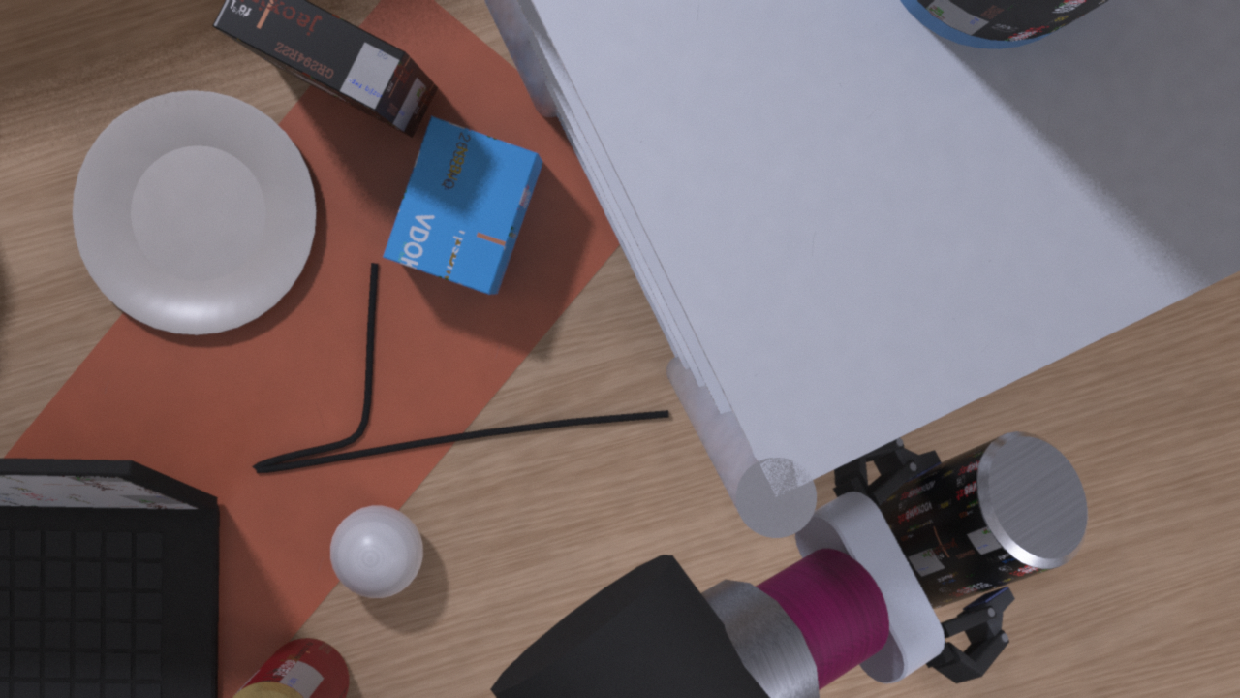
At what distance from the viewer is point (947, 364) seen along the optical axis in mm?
441

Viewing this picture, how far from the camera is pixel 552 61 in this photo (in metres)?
0.604

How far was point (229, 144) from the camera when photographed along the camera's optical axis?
1.111 meters

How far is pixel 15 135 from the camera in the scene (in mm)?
1118

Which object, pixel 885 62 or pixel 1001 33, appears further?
pixel 885 62

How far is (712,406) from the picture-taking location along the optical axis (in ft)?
2.139

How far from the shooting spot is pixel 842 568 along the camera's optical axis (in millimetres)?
891

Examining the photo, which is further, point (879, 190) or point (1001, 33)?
point (879, 190)

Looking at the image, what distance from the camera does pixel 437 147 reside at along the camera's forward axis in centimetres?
104.5

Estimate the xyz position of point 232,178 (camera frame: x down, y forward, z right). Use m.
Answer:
(-0.106, 1.114, -0.243)

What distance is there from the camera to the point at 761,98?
0.438 m

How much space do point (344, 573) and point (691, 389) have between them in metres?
0.364

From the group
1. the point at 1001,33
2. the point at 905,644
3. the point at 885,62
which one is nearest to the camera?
the point at 1001,33

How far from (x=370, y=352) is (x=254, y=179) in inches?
5.11

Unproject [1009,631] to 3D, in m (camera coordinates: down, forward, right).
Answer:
(0.179, 1.128, 0.247)

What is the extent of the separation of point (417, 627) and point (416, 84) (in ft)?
1.127

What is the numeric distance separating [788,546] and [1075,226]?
2.311 feet
